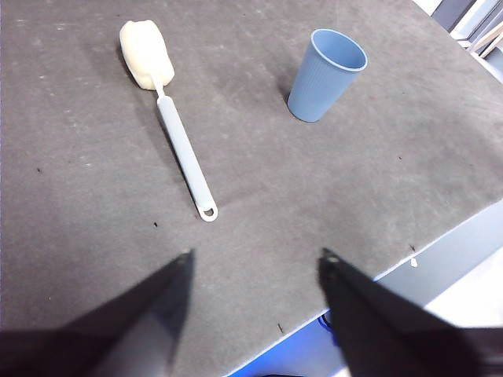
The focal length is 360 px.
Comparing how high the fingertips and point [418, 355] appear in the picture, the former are higher.
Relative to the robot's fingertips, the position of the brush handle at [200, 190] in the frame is higher.
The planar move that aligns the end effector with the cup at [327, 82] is 8.8 centimetres to the right and 4.0 centimetres up.
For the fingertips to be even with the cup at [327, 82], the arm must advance 35.7 centimetres.
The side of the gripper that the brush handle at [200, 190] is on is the left.
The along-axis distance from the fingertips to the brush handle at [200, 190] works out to 24.1 centimetres.
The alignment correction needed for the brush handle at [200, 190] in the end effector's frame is 6.1 centimetres to the left and 6.3 centimetres down.
